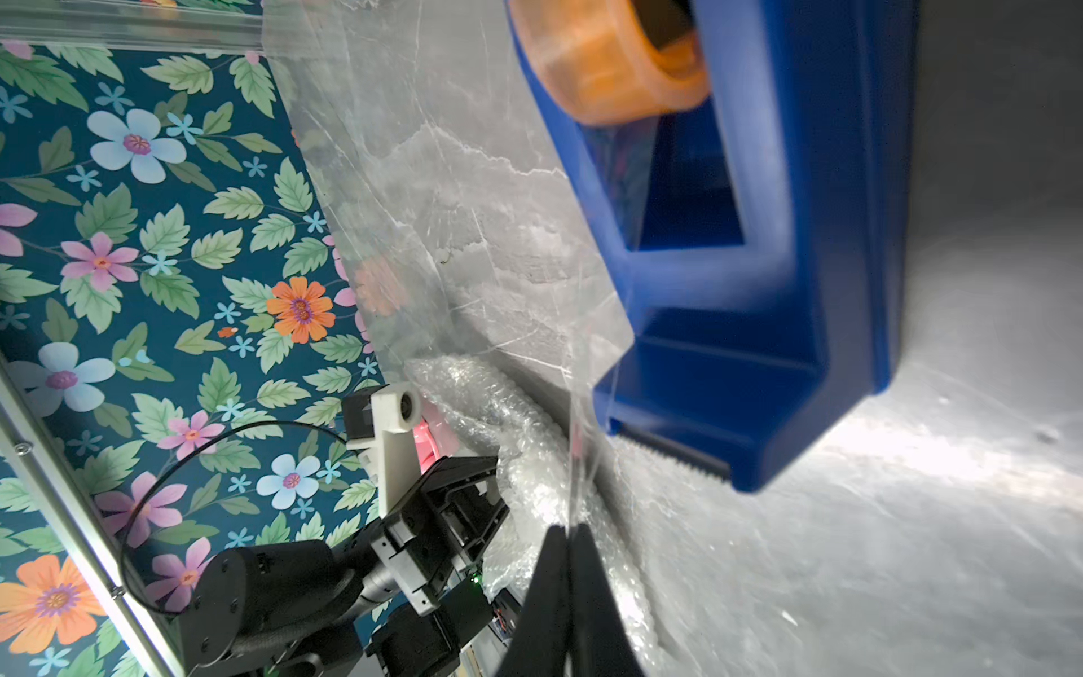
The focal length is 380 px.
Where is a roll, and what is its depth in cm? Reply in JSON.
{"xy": [615, 64], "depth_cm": 6.1}
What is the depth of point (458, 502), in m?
0.282
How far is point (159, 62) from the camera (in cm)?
53.1
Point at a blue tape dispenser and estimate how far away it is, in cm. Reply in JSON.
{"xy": [821, 282], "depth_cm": 7.2}
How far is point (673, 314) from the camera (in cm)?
9.8
